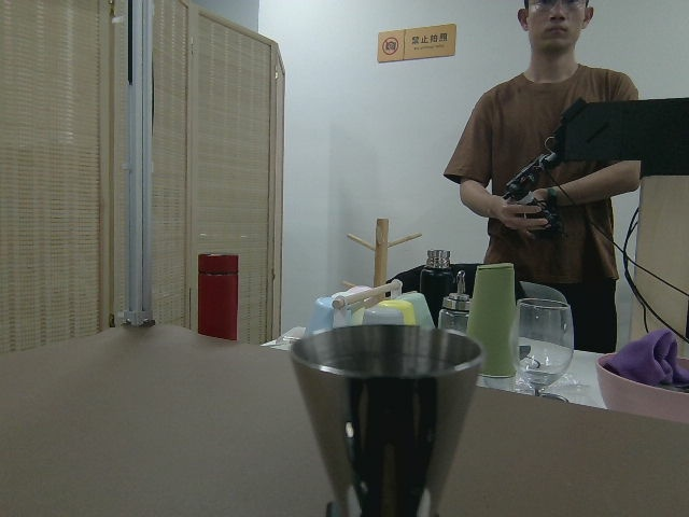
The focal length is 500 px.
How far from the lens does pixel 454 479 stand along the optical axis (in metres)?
0.372

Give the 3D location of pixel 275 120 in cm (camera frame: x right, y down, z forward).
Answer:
(-27.4, -55.2, 195.5)

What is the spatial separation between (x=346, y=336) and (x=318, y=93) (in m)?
2.716

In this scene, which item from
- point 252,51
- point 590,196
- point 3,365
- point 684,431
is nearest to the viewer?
point 684,431

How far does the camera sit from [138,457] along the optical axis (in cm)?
38.8

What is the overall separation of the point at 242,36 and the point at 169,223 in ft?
2.445

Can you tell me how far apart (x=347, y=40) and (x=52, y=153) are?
1.913 meters

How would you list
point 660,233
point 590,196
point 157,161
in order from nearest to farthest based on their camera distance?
point 660,233 → point 590,196 → point 157,161

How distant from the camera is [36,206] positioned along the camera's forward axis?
111.6cm

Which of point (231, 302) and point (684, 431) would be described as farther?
point (231, 302)

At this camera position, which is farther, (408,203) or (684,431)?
(408,203)

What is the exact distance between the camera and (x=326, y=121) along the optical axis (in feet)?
9.000

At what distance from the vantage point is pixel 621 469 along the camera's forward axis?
39.5 centimetres

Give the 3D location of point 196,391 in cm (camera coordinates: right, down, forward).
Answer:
(-15.8, 13.8, 53.0)

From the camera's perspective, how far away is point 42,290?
1.140 metres

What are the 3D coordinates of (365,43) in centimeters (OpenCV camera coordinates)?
(10.6, -114.2, 262.4)

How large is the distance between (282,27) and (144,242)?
7.913ft

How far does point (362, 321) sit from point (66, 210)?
0.839 metres

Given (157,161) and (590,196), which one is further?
(157,161)

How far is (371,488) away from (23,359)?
615 millimetres

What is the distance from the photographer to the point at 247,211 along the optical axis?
1866 millimetres

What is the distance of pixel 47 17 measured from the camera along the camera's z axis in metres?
1.109

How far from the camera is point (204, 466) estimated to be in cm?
37.8
